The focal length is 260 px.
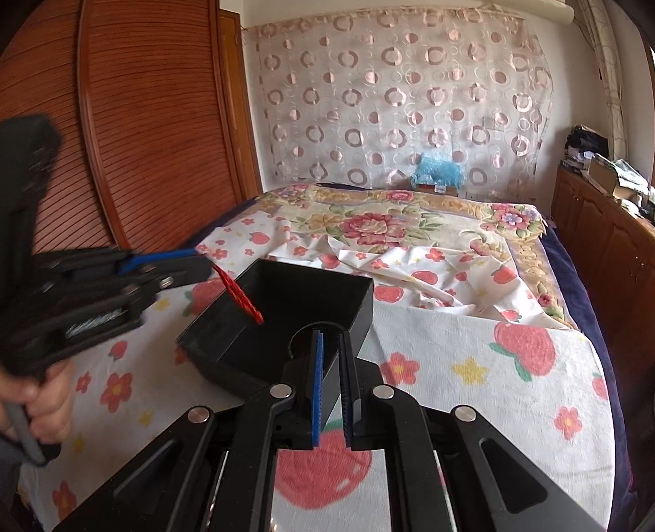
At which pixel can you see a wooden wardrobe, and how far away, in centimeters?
(138, 136), 69.2 centimeters

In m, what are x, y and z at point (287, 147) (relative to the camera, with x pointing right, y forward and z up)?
(-0.340, 2.045, 1.002)

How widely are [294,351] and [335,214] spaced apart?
1002 millimetres

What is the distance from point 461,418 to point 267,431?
5.6 cm

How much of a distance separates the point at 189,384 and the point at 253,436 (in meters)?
0.204

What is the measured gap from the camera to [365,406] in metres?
0.075

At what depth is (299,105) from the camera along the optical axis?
180.6cm

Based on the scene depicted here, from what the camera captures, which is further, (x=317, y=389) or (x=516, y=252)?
(x=516, y=252)

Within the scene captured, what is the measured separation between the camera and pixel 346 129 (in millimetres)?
1813

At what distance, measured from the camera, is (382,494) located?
0.124 metres

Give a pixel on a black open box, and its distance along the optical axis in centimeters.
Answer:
(287, 303), 27.3 centimeters

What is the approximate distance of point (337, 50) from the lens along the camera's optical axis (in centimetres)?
145.8

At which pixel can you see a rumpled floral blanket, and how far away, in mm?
(395, 225), 1043 mm

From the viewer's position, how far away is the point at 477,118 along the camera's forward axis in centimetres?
141.0

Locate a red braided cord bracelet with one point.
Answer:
(241,296)

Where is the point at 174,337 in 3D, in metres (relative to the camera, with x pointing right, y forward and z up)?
(-0.181, 0.264, -0.083)

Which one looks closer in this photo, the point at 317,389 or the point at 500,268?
the point at 317,389

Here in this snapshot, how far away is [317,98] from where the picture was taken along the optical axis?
1.732m

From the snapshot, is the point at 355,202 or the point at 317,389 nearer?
the point at 317,389

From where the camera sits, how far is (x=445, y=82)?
53.46 inches

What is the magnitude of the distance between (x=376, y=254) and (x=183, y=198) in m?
0.819
